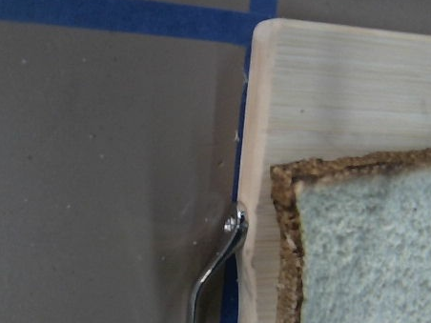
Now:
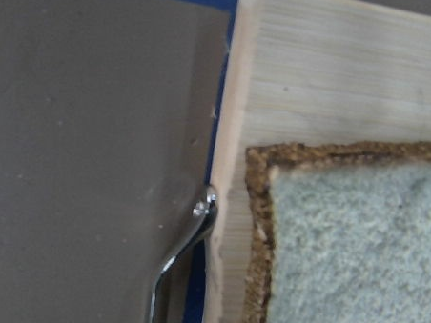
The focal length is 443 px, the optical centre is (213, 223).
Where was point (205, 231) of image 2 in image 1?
[237, 244]
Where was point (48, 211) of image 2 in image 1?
[94, 236]
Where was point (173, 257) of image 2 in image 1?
[209, 270]
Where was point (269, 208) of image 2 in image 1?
[296, 219]
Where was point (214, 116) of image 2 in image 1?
[237, 139]
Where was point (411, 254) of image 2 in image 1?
[428, 253]
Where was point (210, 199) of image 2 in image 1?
[240, 215]
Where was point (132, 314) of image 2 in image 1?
out of view
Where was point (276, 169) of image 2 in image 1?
[300, 183]
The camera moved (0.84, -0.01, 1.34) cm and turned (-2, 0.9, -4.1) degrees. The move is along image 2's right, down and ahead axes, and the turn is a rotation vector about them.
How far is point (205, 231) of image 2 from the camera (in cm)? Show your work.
In image 1: (237, 244)
Lens distortion: small
Without the rotation = (237, 244) rotated by (2, -0.9, 4.1) degrees = (229, 230)
Disparity in x = 229 − 205 = 24 px
Pixels from centre = 229 − 213 = 16 px
Depth = (focal length × move right − pixels from centre × move ahead) / disparity = (443 × 0.84 − 16 × 1.34) / 24 = (372.12 − 21.44) / 24 = 350.68 / 24 = 14.6 cm
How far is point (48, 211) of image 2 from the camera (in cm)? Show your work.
In image 1: (94, 236)
Lens distortion: small
Without the rotation = (94, 236) rotated by (2, -0.9, 4.1) degrees = (86, 212)
Disparity in x = 86 − 48 = 38 px
Pixels from centre = 86 − 213 = -127 px
Depth = (focal length × move right − pixels from centre × move ahead) / disparity = (443 × 0.84 − (-127) × 1.34) / 38 = (372.12 − (-170.18)) / 38 = 542.3 / 38 = 14.3 cm
